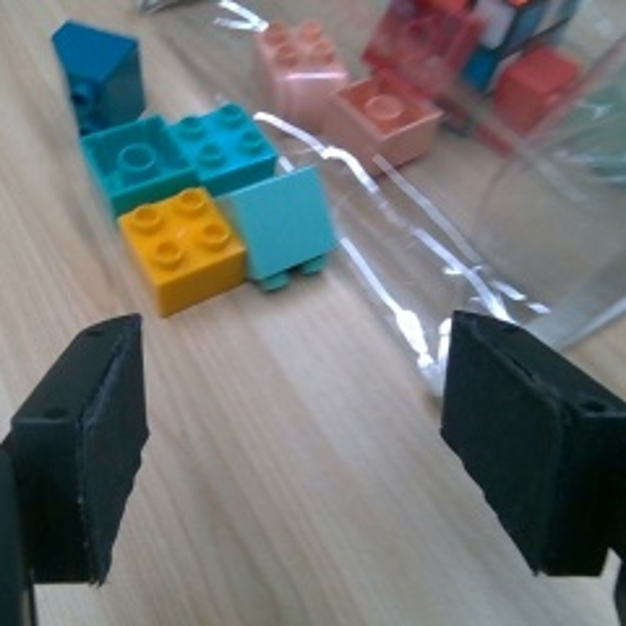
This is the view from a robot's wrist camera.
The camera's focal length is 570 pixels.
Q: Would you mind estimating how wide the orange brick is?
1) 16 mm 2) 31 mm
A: 2
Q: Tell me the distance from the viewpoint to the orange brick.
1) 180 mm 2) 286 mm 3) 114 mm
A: 1
